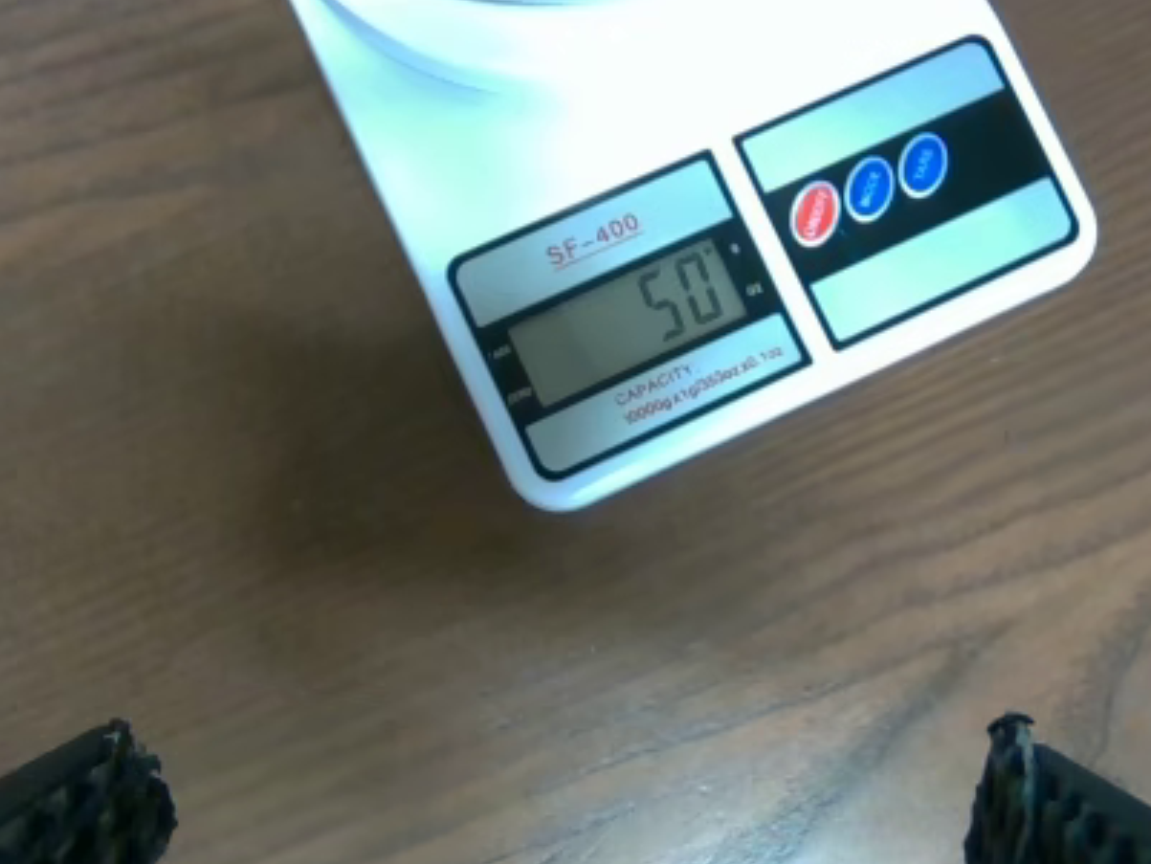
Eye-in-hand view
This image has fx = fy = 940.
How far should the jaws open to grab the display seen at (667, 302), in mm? About 20 millimeters.
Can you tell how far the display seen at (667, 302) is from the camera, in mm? I'd estimate 212 millimeters.
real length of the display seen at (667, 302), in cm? That's around 5.1 centimeters.
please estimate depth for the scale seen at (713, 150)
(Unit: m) Looks like 0.216 meters.
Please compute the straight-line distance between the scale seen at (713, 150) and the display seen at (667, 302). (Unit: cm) Roughly 3.8 centimeters.
